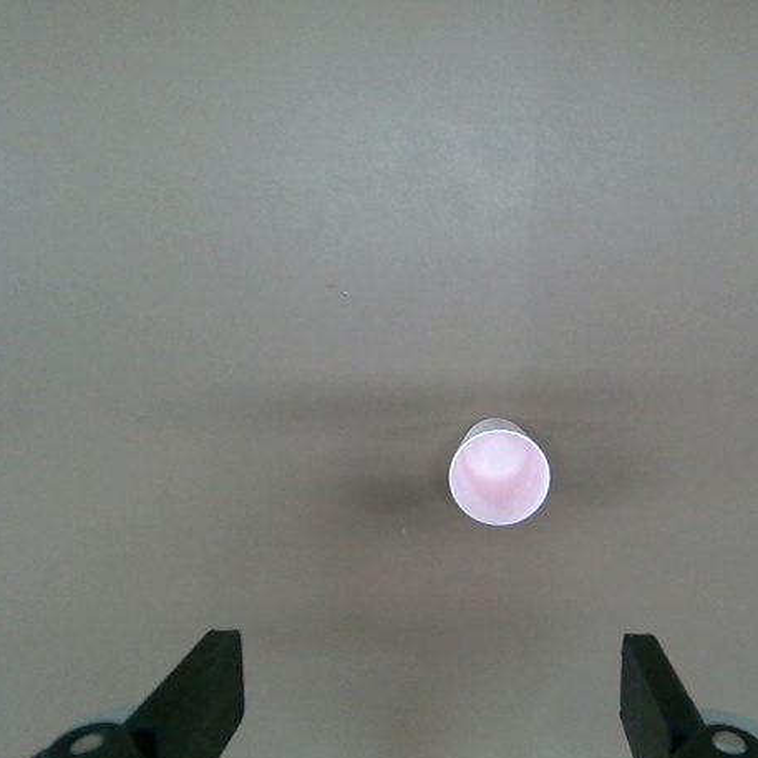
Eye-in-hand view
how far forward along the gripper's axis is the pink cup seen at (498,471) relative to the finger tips 15.7 inches
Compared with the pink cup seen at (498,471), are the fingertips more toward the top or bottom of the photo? bottom
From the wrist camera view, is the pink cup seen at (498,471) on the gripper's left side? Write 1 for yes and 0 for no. 0
